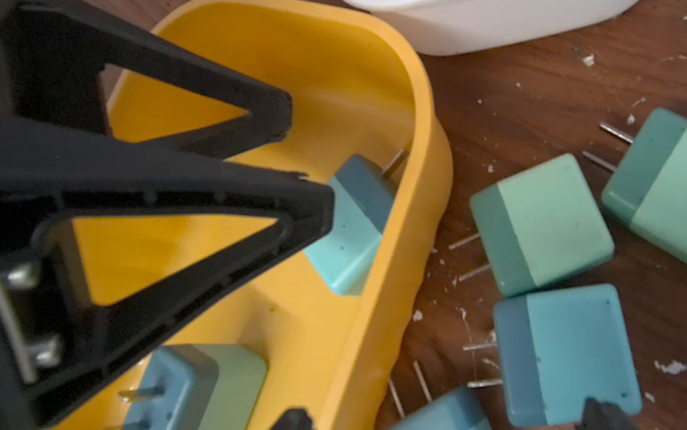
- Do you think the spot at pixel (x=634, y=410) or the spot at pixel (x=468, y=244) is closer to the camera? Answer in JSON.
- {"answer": "spot at pixel (x=634, y=410)"}
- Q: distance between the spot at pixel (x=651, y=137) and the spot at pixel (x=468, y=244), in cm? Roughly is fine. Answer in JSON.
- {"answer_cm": 9}
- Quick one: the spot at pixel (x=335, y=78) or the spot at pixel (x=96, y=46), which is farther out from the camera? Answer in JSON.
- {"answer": "spot at pixel (x=335, y=78)"}
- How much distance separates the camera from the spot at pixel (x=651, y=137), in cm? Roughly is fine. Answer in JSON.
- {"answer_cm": 16}
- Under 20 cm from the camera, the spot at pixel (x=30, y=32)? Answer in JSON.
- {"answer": true}
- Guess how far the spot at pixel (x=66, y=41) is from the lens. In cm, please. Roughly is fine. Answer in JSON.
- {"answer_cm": 16}
